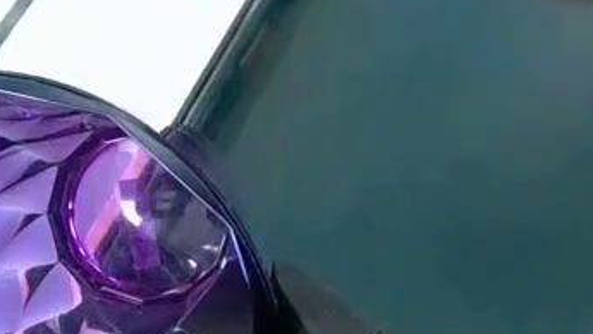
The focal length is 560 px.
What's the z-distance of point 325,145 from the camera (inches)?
16.3 inches

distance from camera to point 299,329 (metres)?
0.078 metres

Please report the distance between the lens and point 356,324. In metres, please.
0.079 metres

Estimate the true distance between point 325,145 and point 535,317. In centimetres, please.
17.2 centimetres

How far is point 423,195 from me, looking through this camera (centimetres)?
38.7 centimetres

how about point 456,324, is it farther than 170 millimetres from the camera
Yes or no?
yes

